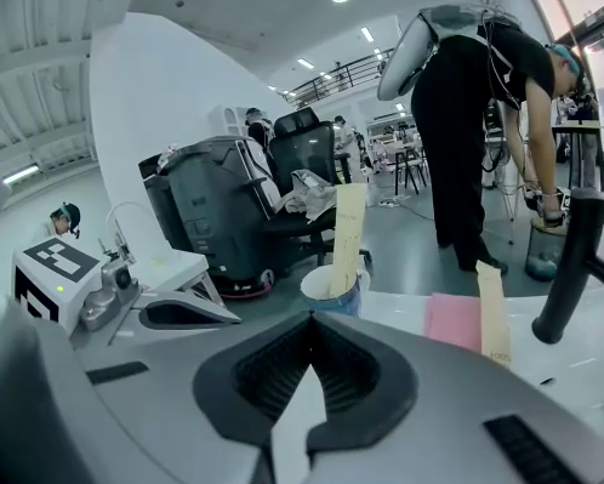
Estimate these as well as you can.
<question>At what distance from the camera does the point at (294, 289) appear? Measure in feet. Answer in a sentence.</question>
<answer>The distance between the lens and the point at (294, 289) is 3.9 feet.</answer>
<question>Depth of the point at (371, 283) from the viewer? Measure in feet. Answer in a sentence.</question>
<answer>The distance between the lens and the point at (371, 283) is 3.3 feet.</answer>
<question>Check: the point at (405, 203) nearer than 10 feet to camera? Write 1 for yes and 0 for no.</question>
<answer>1</answer>
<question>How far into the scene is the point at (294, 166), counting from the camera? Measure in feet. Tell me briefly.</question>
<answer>The depth at the point at (294, 166) is 4.2 feet.</answer>
